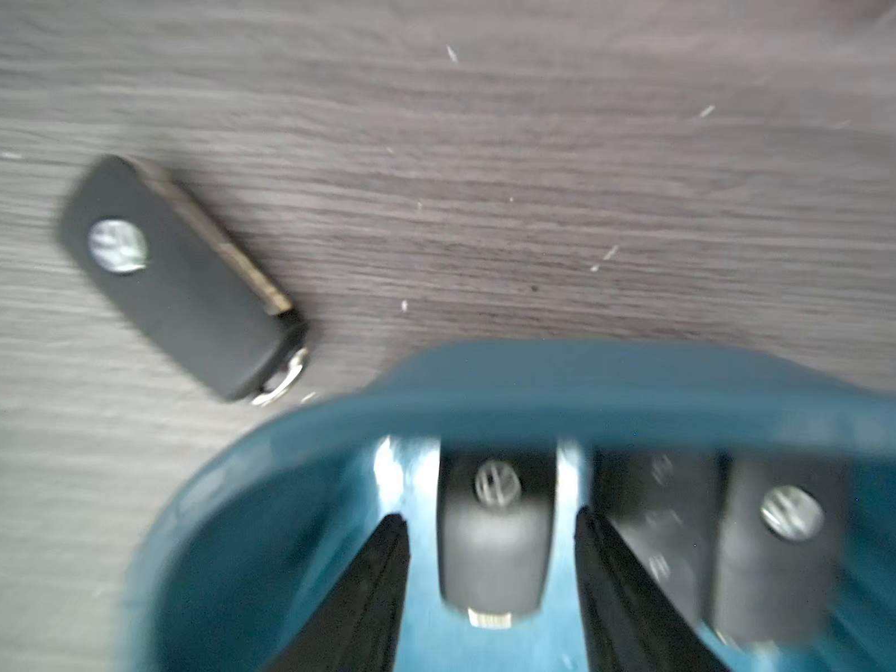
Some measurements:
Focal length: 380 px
Planning a pinch grasp on the black car key located at (169, 267): how wide is it? 3.4 centimetres
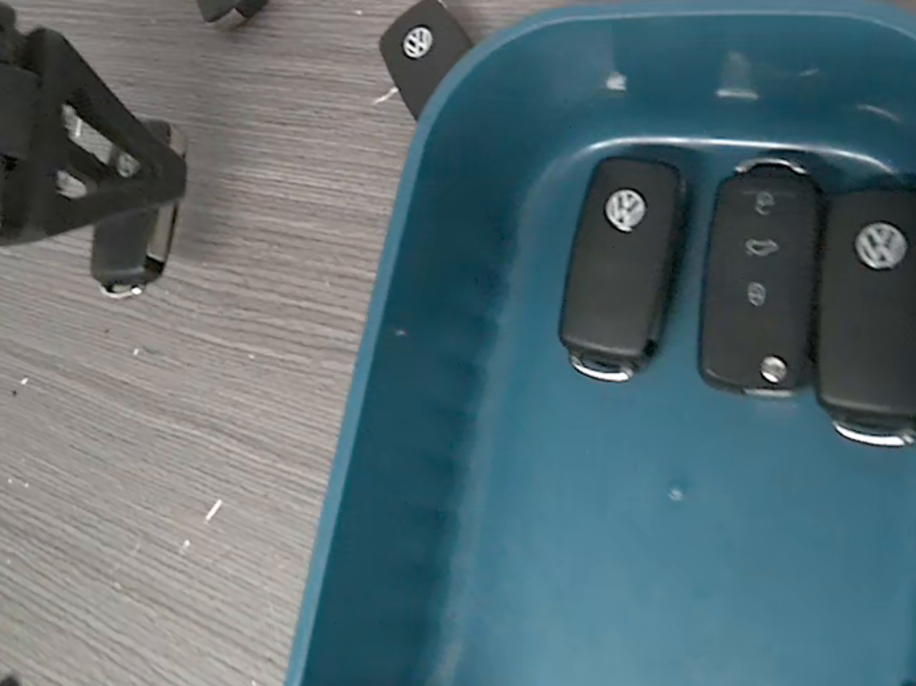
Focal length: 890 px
Planning a pinch grasp on the car key located at (756, 289): how wide is it? 3.1 centimetres
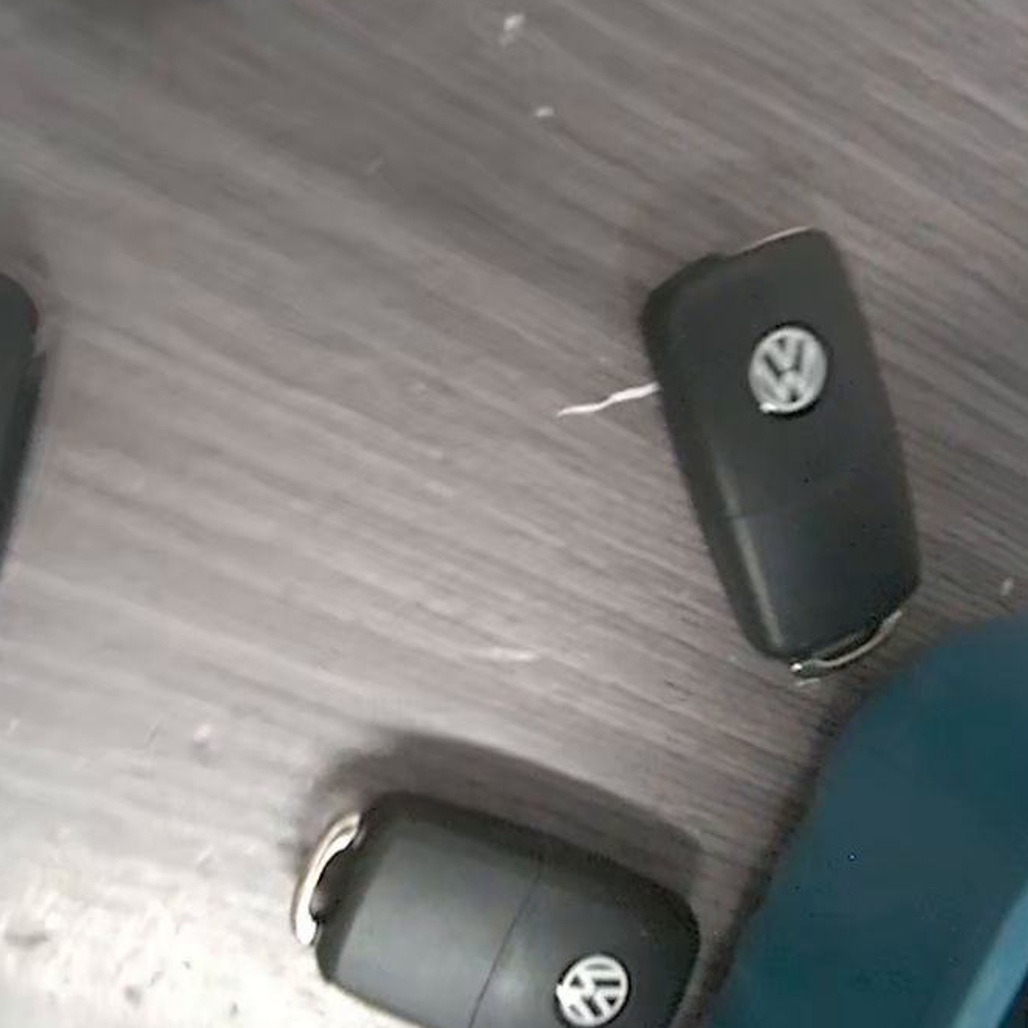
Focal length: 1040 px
Planning a pinch grasp on the black VW car key fob located at (751, 324): how wide is it? 3.4 centimetres
